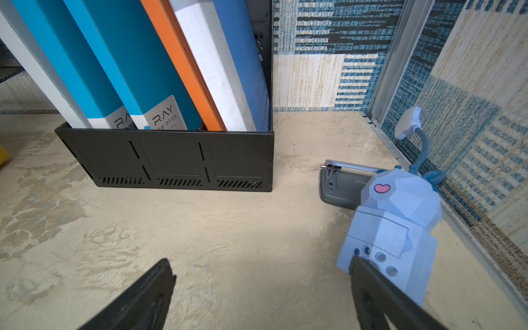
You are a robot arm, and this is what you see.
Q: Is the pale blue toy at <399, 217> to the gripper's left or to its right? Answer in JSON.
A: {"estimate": "right"}
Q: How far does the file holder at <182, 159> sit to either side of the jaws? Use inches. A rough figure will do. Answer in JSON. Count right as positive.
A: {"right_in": -4}
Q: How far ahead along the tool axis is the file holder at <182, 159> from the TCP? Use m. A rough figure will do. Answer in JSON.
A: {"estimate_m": 0.14}
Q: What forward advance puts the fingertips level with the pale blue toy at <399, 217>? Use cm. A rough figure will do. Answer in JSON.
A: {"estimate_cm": 5}
